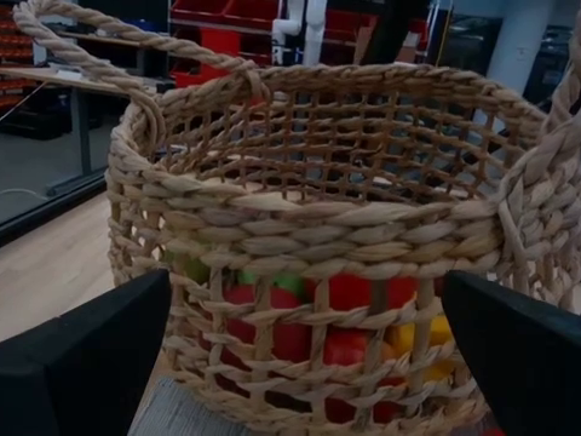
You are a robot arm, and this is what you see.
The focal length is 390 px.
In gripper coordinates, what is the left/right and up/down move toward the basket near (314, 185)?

right: 1.0 in and down: 1.8 in

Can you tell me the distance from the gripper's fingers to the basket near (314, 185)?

11.7 in

